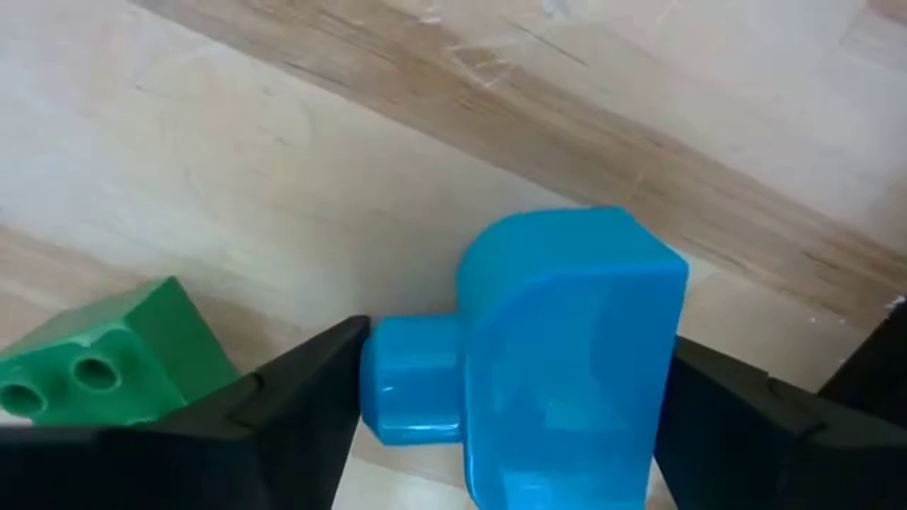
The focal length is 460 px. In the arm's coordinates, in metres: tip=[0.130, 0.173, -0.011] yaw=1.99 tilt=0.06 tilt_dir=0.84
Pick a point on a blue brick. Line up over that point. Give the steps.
Blue brick: pixel (569, 370)
Spot straight below the gripper: (499, 336)
Offset right in the picture ≈ 0.008 m
Offset up in the picture ≈ 0.012 m, ignoring height (the point only appears below the landing spot because of the viewpoint)
Picture right, in the arm's axes = (cos(yaw), sin(yaw)) = (cos(1.99), sin(1.99)) = (-0.407, 0.913)
Picture up, in the arm's axes = (-sin(yaw), cos(yaw)) = (-0.913, -0.407)
Move = offset right × picture right + offset up × picture up = 0.008 × (-0.407, 0.913) + 0.012 × (-0.913, -0.407) = (-0.014, 0.002) m
New position = tip + move = (0.130, 0.173) + (-0.014, 0.002) = (0.116, 0.175) m
Distance to move = √((-0.014)² + 0.002²) = 0.014 m
Lined up before the move (within 0.02 m)? 0.014 < 0.02, so yes
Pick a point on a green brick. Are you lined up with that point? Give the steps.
Green brick: pixel (98, 360)
Spot straight below the gripper: (499, 336)
Offset right in the picture ≈ -0.079 m
Offset up in the picture ≈ 0.008 m, ignoring height (the point only appears below the landing spot because of the viewpoint)
Picture right, in the arm's axes = (cos(yaw), sin(yaw)) = (cos(1.99), sin(1.99)) = (-0.407, 0.913)
Picture up, in the arm's axes = (-sin(yaw), cos(yaw)) = (-0.913, -0.407)
Move = offset right × picture right + offset up × picture up = -0.079 × (-0.407, 0.913) + 0.008 × (-0.913, -0.407) = (0.025, -0.075) m
New position = tip + move = (0.130, 0.173) + (0.025, -0.075) = (0.155, 0.098) m
Distance to move = √(0.025² + (-0.075)²) = 0.079 m
Lined up (within 0.02 m)? 0.079 ≥ 0.02, so no
